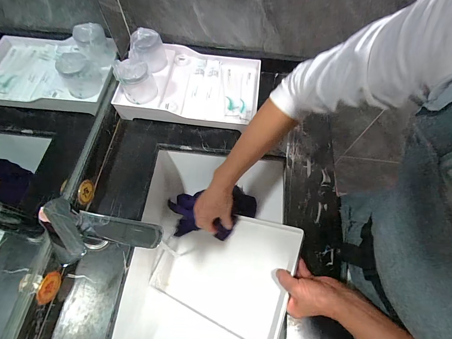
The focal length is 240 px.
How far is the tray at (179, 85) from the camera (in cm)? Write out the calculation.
Edges: (118, 85), (257, 98)
True span ~ 35.8 cm
Span in the image = sqrt((257 - 118)**2 + (98 - 85)**2) = 140 px
Depth = focal length * true span / span in the image = 240 * 35.8 / 140 = 61.4 cm
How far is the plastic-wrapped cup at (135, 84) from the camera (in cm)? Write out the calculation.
Edges: (125, 59), (148, 102)
True span ~ 11.3 cm
Span in the image = sqrt((148 - 125)**2 + (102 - 59)**2) = 49 px
Depth = focal length * true span / span in the image = 240 * 11.3 / 49 = 55.3 cm
